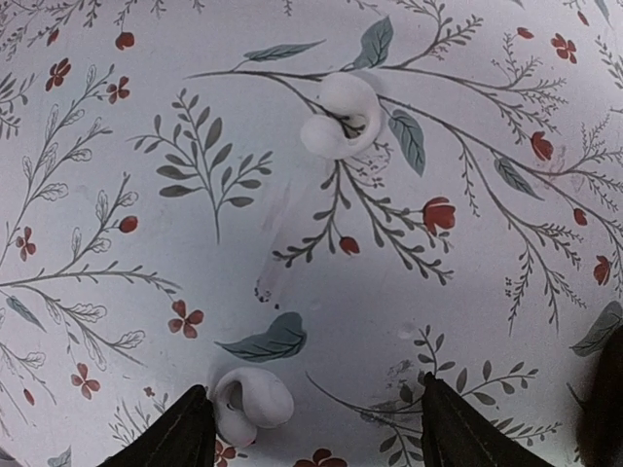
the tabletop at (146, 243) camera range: 10.2 centimeters
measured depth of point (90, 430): 9.6 centimeters
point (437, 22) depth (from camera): 10.8 centimeters
